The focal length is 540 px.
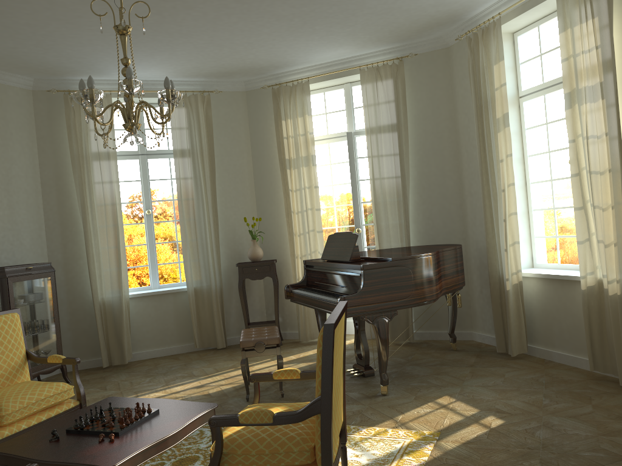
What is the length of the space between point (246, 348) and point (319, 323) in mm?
1314

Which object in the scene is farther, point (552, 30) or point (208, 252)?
point (208, 252)

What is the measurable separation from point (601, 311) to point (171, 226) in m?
5.31

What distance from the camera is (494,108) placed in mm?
5461

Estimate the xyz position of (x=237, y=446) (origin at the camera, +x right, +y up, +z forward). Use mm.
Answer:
(-337, -986, 2481)

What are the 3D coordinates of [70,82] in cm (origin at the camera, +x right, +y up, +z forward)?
(-298, 187, 668)

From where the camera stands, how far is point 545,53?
213 inches

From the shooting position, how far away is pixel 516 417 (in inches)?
154

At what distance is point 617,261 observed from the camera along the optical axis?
4.27m

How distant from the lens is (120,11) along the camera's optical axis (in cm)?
346

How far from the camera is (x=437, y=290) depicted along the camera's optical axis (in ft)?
16.3

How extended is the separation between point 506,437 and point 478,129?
3254mm

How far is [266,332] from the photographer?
5.06m

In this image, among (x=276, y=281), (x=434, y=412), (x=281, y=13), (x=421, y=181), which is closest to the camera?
(x=434, y=412)

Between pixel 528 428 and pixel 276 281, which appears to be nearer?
pixel 528 428

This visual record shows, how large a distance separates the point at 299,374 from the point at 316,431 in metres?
0.63

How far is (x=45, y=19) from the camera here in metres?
4.87

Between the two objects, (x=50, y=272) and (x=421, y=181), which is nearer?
(x=50, y=272)

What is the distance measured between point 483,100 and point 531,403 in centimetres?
307

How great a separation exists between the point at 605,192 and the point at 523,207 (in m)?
1.48

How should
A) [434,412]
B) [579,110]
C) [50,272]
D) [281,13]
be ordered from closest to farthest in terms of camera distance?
[434,412]
[579,110]
[281,13]
[50,272]

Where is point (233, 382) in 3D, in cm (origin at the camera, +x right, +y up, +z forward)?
(-79, -153, 551)

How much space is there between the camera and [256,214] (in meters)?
7.55
